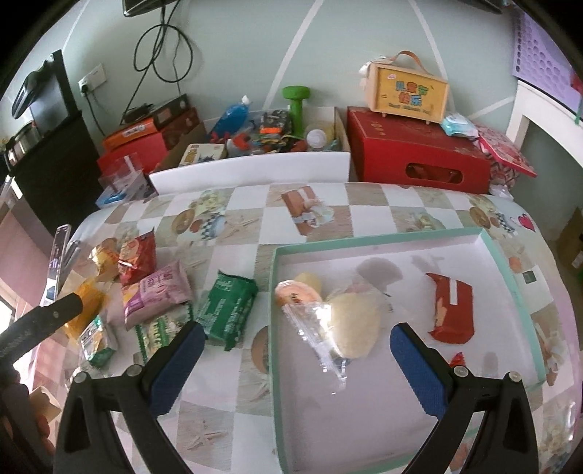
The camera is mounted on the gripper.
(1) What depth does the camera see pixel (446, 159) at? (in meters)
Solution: About 0.360 meters.
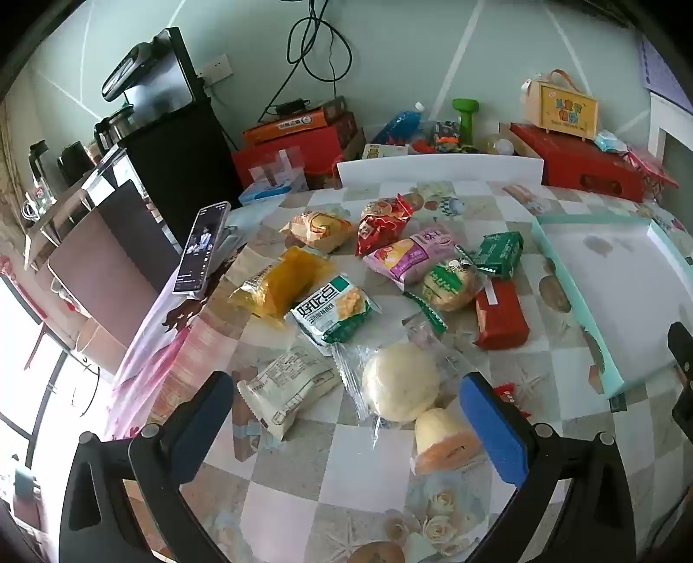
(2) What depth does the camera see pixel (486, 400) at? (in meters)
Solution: About 0.080 meters.
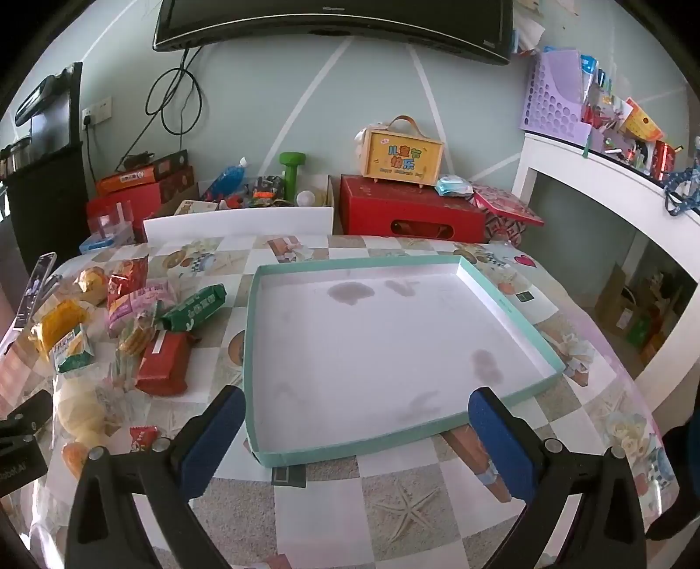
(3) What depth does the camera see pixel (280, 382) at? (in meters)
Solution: About 0.221 meters.
